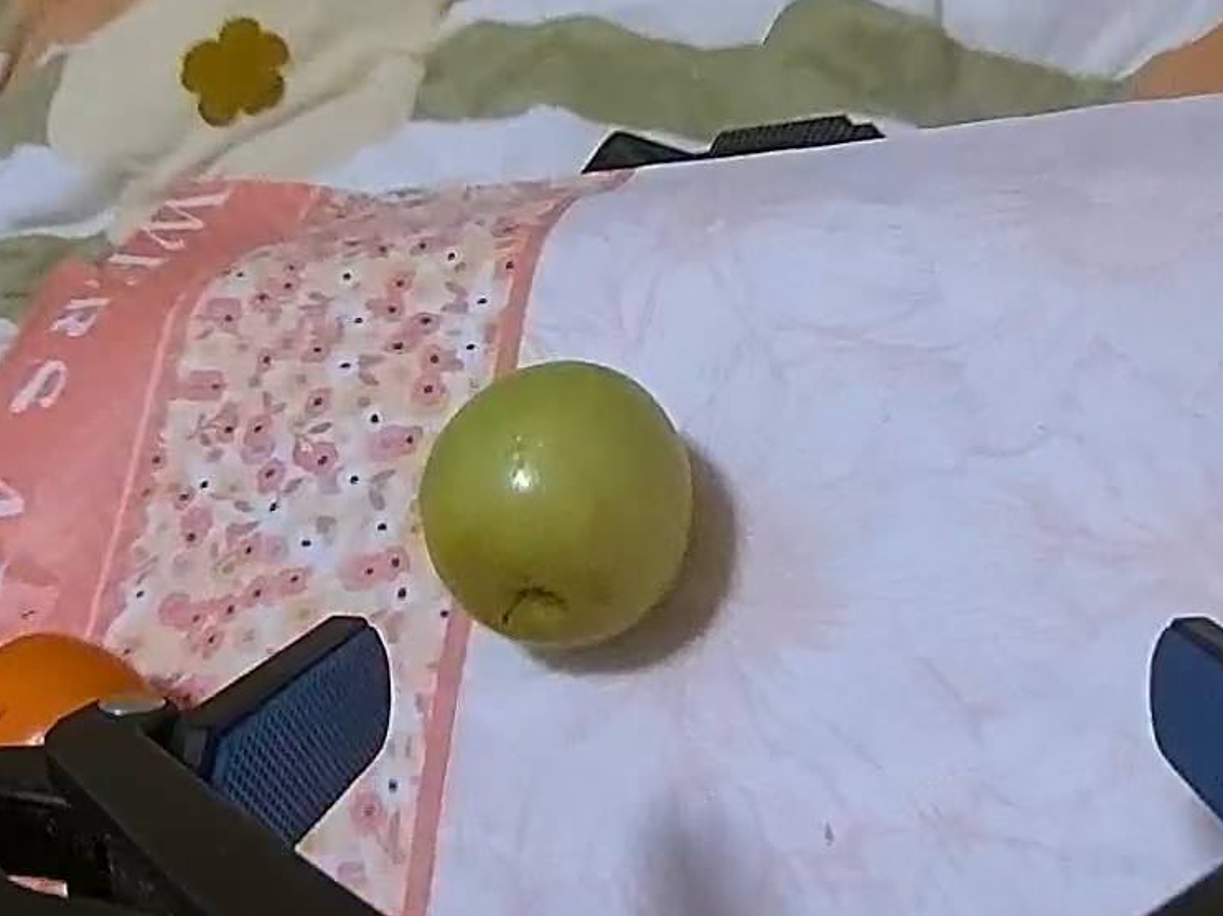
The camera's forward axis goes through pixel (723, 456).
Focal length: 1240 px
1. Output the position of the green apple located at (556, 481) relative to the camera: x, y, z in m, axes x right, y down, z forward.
(-0.036, 0.025, 0.219)
